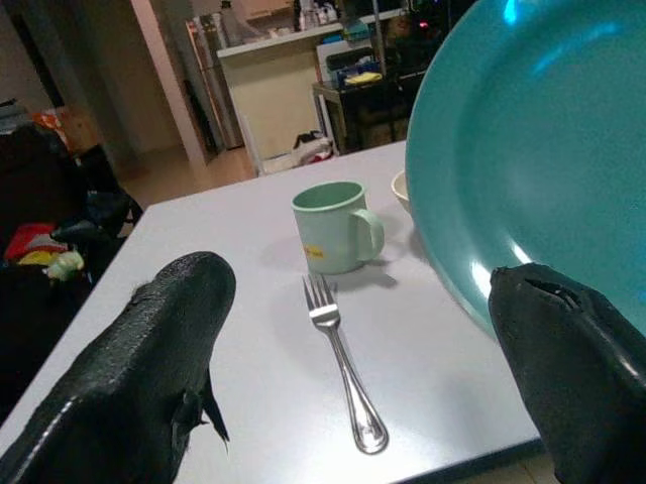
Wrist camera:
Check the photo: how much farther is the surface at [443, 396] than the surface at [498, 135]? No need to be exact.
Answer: The surface at [443, 396] sits 9 centimetres further back.
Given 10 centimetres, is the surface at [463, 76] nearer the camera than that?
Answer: no
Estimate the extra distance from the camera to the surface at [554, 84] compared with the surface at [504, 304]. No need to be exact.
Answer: That's about 8 centimetres.
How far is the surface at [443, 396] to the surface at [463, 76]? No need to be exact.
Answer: That's roughly 20 centimetres.
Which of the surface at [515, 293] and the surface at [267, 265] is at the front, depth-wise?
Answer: Closer: the surface at [515, 293]
